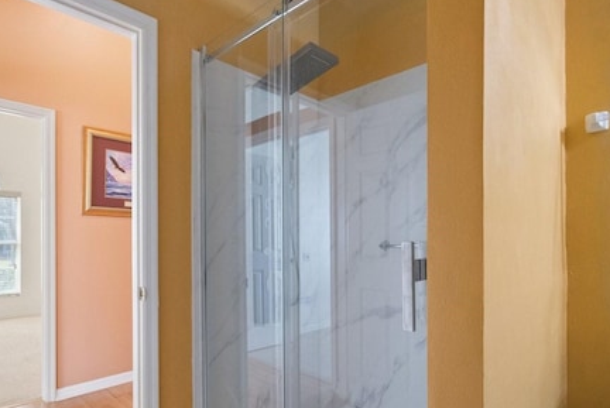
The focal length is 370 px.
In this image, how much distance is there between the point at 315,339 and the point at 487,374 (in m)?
1.36

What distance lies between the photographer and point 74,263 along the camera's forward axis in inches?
108

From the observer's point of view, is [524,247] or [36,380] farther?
[36,380]

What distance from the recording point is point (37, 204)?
571cm

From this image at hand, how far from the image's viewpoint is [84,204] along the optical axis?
2.85m

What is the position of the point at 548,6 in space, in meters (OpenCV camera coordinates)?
(0.83, -0.67, 1.31)

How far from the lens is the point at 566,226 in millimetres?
1433

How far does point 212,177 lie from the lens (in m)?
1.78

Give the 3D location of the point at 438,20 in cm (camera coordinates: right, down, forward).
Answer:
(29, -40, 84)

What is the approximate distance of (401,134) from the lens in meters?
1.90

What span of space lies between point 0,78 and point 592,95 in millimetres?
3327

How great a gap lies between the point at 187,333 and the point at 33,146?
18.3 feet

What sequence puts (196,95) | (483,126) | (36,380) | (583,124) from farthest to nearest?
(36,380) > (196,95) > (583,124) > (483,126)

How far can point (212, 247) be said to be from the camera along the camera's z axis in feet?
5.73

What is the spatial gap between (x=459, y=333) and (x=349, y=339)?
4.58 ft

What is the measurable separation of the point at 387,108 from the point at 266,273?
107cm

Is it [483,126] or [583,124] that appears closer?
[483,126]

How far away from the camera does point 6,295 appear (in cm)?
533

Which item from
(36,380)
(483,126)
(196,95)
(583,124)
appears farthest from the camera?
(36,380)

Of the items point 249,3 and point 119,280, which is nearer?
point 249,3

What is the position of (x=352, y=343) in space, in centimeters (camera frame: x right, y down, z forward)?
(27, 81, 203)

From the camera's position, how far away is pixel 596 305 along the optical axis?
4.41ft

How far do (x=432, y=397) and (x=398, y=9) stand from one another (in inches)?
69.1
